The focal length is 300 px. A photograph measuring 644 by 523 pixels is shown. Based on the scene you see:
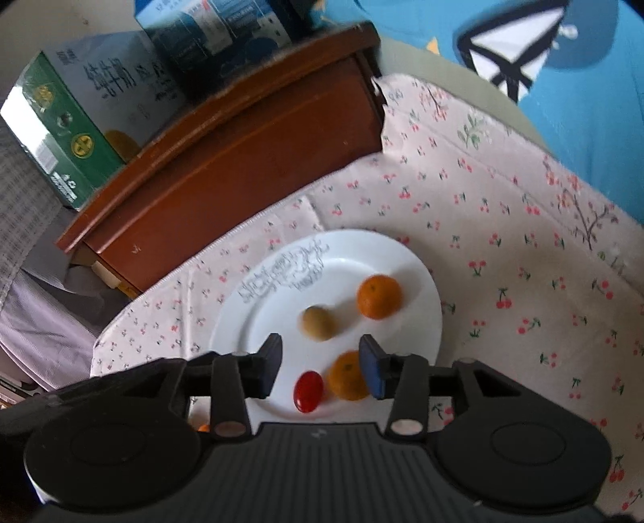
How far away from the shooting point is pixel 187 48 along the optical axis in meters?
0.39

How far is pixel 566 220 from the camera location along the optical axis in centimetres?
13.9

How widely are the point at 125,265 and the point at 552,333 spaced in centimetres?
49.5

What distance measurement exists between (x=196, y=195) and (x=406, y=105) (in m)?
0.26

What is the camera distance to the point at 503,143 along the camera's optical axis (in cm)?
16.4

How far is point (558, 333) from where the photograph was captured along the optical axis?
14.8 cm

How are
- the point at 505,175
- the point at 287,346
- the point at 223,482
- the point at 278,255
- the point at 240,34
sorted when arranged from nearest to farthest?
the point at 223,482 → the point at 505,175 → the point at 287,346 → the point at 278,255 → the point at 240,34

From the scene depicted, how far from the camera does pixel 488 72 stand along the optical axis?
0.444ft

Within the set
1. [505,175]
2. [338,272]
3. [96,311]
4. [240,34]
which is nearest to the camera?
[505,175]

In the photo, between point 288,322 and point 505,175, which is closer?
point 505,175

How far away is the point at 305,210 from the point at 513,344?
10.39 inches

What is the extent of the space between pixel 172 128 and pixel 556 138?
13.06 inches

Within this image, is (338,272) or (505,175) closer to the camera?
(505,175)

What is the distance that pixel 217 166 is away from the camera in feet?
1.06

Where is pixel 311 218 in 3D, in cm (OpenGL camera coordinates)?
(-0.8, 5.9, -33.6)

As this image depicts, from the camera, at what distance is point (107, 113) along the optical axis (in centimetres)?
25.2

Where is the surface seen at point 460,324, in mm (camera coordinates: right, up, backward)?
(101, -38, -193)

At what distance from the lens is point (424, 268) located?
21.8cm

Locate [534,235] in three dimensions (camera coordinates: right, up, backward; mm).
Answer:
(161, 26, -180)

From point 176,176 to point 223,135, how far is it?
7.5cm

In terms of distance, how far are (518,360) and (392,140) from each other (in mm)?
273

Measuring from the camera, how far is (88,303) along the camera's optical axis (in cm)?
49.4

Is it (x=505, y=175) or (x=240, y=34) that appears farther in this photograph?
(x=240, y=34)
